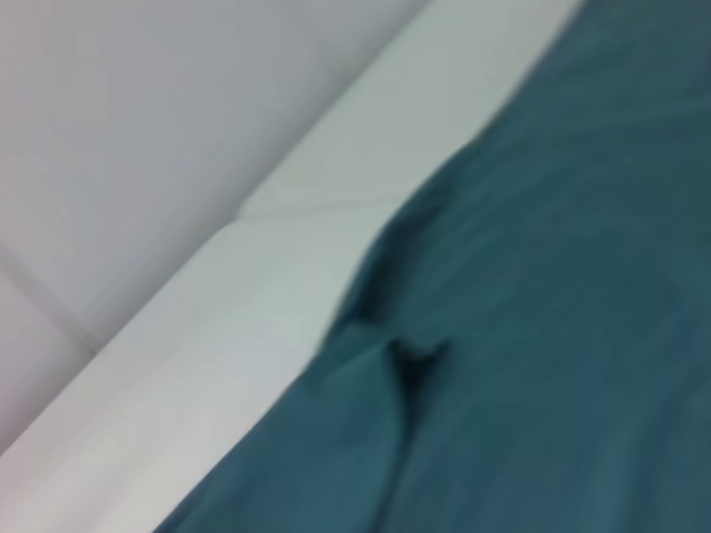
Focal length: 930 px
**Range to the surface at (x=487, y=37)?
A) 47.9 cm
B) 147.3 cm
C) 84.0 cm
D) 27.4 cm**
C

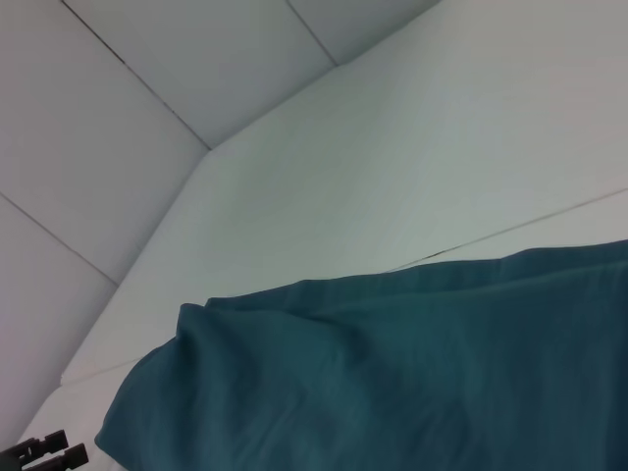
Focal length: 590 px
**Range to the shirt at pixel (x=393, y=384)?
A) 83.9 cm
B) 41.1 cm**
B

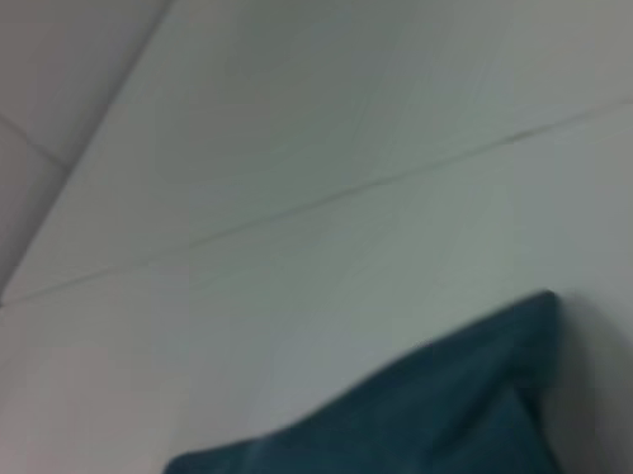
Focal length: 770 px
**Range to the surface at (x=440, y=96)?
A) 361.6 cm
B) 101.1 cm
C) 53.5 cm
D) 191.3 cm**
C

